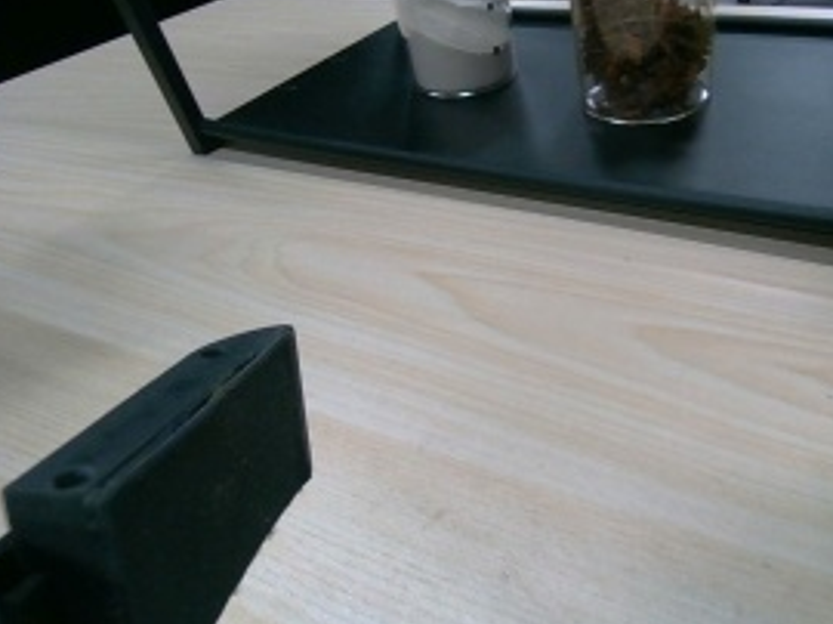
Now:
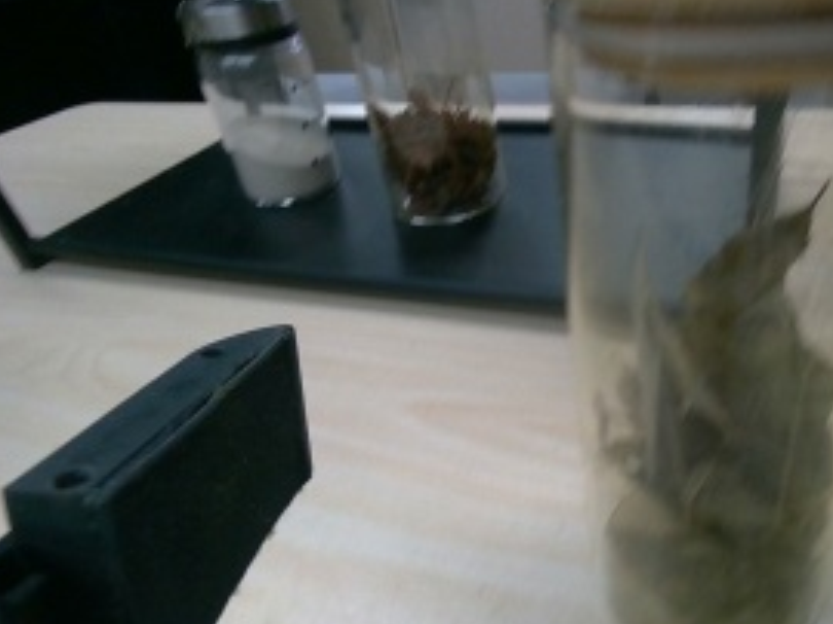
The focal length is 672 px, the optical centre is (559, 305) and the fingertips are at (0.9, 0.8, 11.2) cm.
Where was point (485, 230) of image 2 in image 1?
[695, 133]
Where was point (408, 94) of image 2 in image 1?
out of view
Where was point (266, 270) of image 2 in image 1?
[452, 166]
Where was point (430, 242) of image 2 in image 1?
[629, 144]
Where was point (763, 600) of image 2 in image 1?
out of view
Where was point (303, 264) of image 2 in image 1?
[489, 162]
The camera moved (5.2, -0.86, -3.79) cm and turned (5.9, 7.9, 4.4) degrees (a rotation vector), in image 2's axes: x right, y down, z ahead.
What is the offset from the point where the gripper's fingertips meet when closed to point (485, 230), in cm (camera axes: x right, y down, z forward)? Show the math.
Match in image 1: (695, 133)
Lens distortion: small
Corrected for the turn = (695, 133) rotated by (-5.9, -7.9, -4.4) degrees = (588, 201)
Parallax in x = 588 - 485 = 103 px
Pixels from centre = 588 - 559 = 29 px
Depth = (focal length * move right - pixels from centre * move ahead) / parallax = (672 * 5.2 - 29 * (-3.79)) / 103 = (3494.4 - (-109.91)) / 103 = 3604.31 / 103 = 35.0 cm
Right of the camera = (x - centre x) * depth / focal length = (485 - 559) * 35.0 / 672 = -3.9 cm
Down from the camera = (y - centre y) * depth / focal length = (230 - 305) * 35.0 / 672 = -3.9 cm
Offset = (right, down, depth) - fingertips = (-3.9, -3.9, 35.0) - (0.9, 0.8, 11.2) = (-4.8, -4.7, 23.8) cm
Between the fingers? no
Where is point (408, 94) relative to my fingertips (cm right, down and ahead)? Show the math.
Match in image 1: out of view, so can't triangulate
Depth by eye ~ 31.8 cm
Right of the camera = (x - centre x) * depth / focal length = (408 - 559) * 31.8 / 672 = -7.1 cm
Down from the camera = (y - centre y) * depth / focal length = (94 - 305) * 31.8 / 672 = -10.0 cm
Offset = (right, down, depth) - fingertips = (-7.1, -10.0, 31.8) - (0.9, 0.8, 11.2) = (-8.0, -10.8, 20.6) cm
Between the fingers? no
